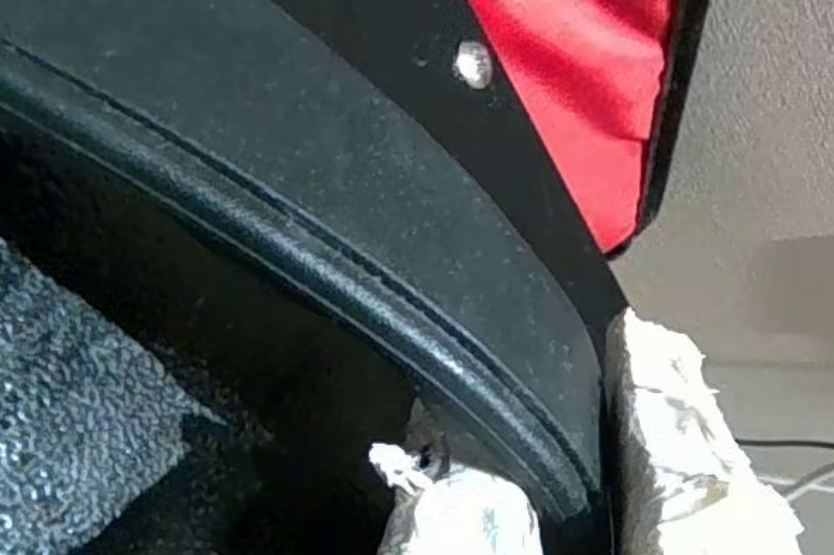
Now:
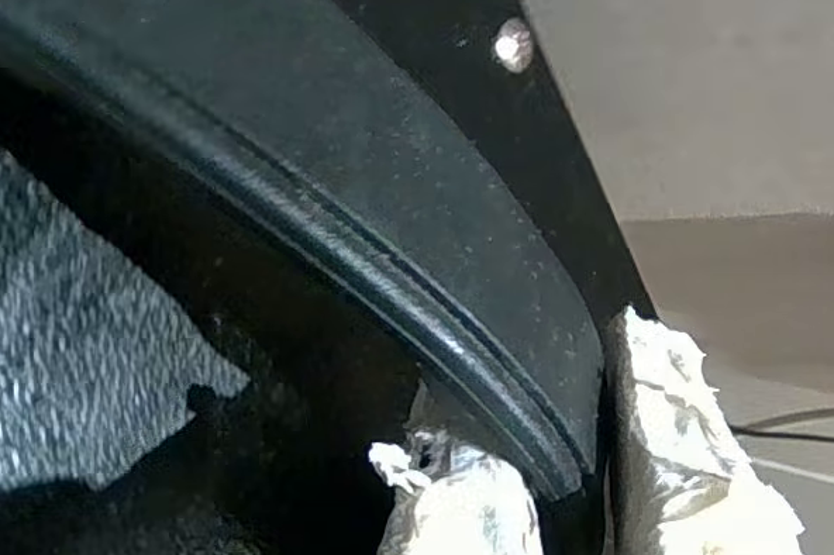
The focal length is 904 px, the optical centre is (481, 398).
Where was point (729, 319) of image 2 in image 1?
out of view
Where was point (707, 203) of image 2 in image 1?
out of view
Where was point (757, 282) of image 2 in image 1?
out of view
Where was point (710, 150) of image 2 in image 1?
out of view
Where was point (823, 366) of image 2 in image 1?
out of view
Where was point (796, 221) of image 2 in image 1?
out of view
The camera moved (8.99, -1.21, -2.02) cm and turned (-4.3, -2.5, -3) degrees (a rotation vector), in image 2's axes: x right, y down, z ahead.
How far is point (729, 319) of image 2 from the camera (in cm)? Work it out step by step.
Same point in image 1: out of view, so can't triangulate
Depth by eye ≈ 43.6 cm
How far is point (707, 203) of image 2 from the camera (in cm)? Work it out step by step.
Same point in image 1: out of view, so can't triangulate
Depth by eye ≈ 34.5 cm
